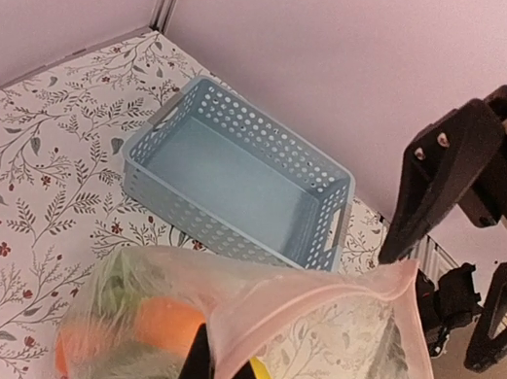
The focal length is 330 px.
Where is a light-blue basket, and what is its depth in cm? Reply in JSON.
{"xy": [226, 174], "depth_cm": 50.7}
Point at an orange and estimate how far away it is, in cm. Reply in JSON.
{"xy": [167, 323], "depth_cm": 22.2}
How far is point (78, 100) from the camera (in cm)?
48.6
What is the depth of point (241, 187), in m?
0.504
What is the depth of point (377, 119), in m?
0.565
